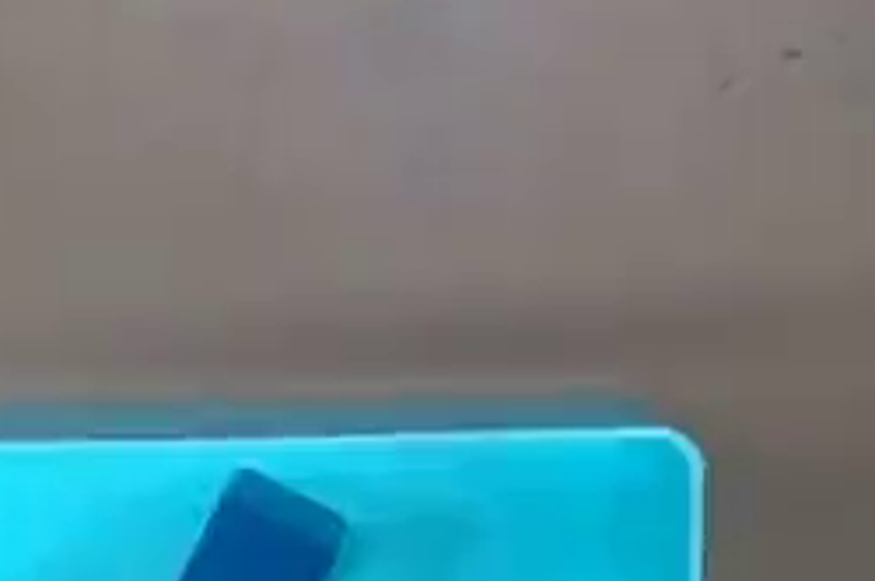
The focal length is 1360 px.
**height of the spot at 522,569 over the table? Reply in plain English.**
Its height is 0.0 inches.

